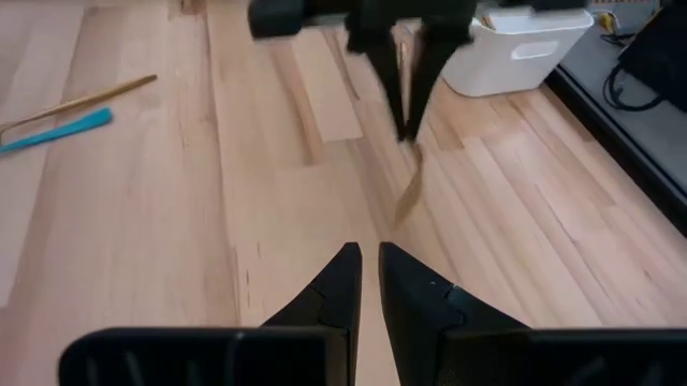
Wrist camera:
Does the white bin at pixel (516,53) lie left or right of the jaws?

right

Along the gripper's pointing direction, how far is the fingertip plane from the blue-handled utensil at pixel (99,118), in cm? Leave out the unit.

22.3

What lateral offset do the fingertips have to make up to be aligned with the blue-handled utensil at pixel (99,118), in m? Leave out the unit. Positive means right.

-0.232

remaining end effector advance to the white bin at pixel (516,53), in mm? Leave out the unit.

278

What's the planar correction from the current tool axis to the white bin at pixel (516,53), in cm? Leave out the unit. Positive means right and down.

(16.5, -6.7)

